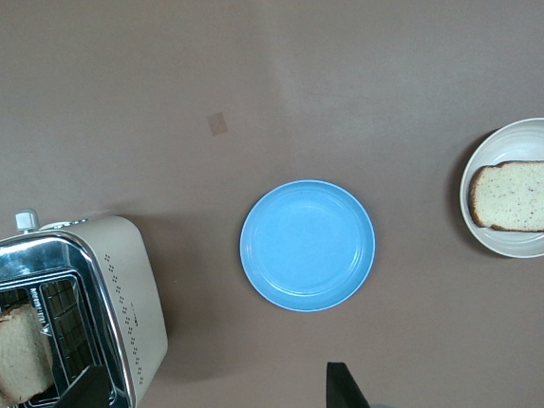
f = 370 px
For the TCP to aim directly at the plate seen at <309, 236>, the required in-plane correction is 4.3 in to the right and 0.8 in up.
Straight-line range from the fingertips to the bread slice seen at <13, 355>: 13.1 in.
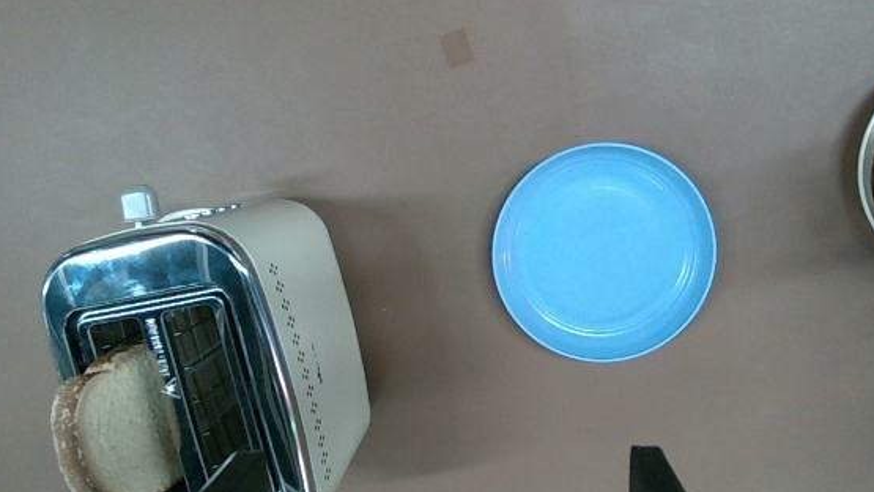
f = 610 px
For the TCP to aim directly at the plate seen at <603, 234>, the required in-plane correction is 4.4 in to the right and 0.9 in up.
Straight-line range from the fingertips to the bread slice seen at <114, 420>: 12.8 in.
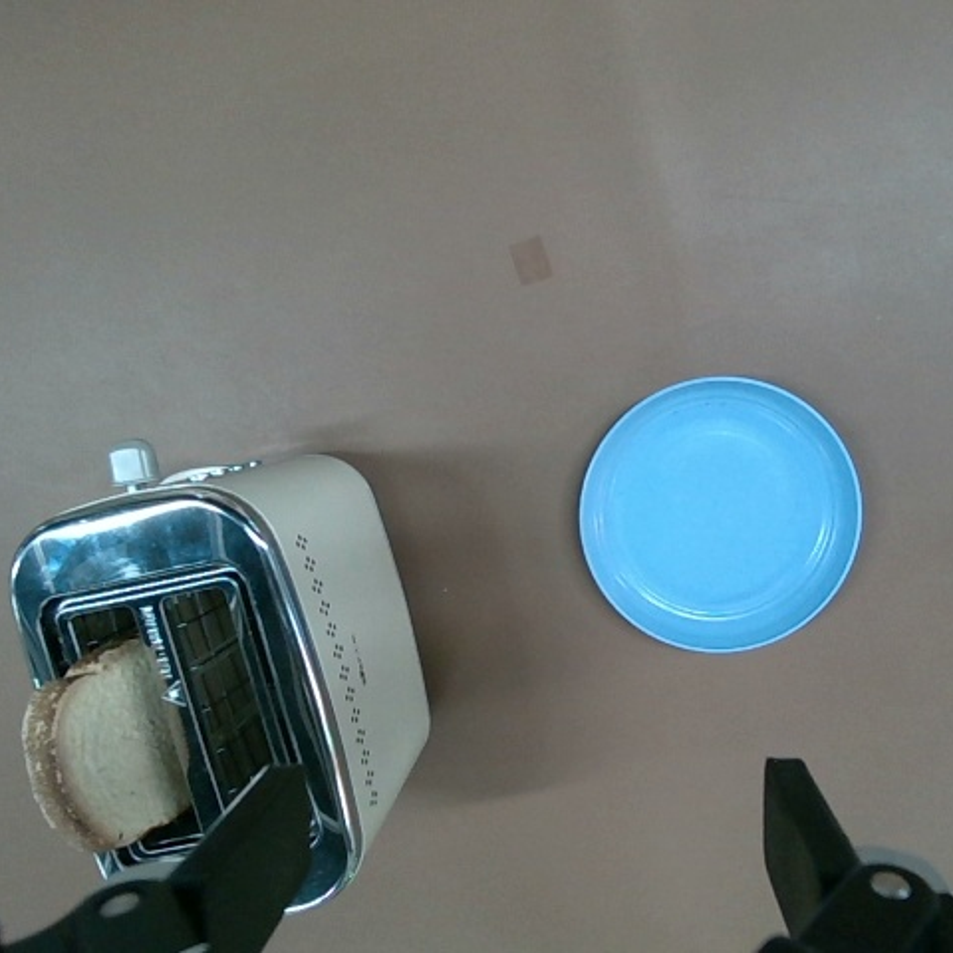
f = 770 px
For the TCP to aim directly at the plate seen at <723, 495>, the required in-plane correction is 4.2 in to the right and 0.8 in up.
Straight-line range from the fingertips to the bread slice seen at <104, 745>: 13.1 in.
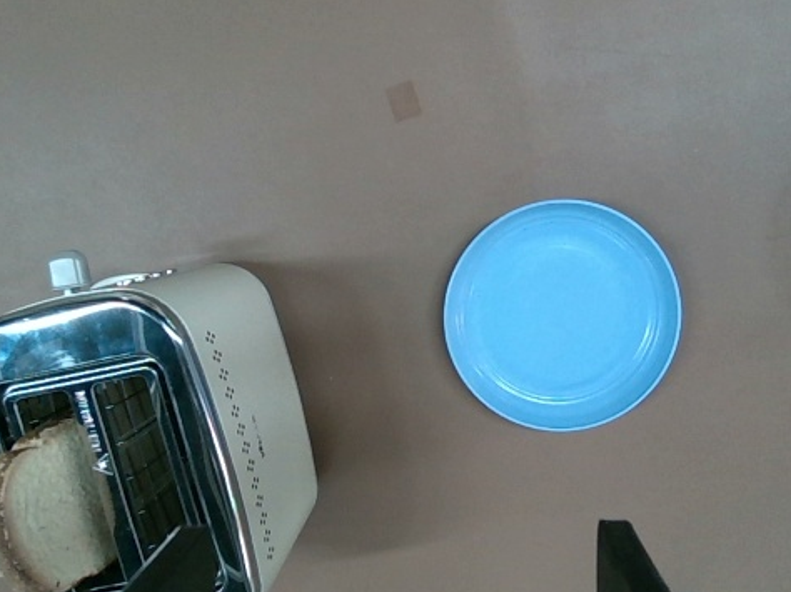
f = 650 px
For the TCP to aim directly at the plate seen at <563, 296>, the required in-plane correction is 4.2 in to the right and 0.9 in up.
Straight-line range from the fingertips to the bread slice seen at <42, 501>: 13.1 in.
